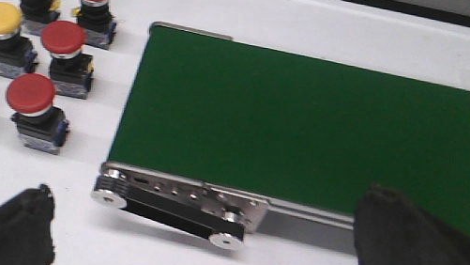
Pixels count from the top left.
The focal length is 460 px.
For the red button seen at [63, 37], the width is 3.7 cm.
